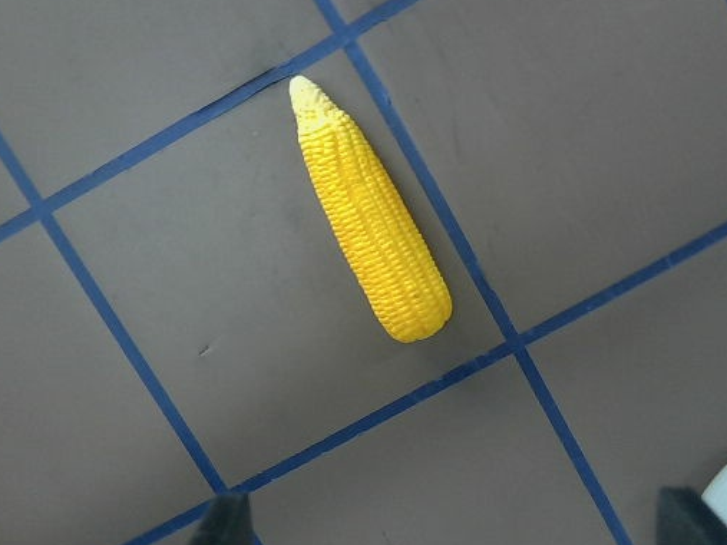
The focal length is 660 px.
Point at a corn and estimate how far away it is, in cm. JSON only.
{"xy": [387, 254], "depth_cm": 41.3}
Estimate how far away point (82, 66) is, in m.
0.438
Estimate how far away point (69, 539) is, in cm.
48.5
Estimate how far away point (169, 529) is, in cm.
48.5
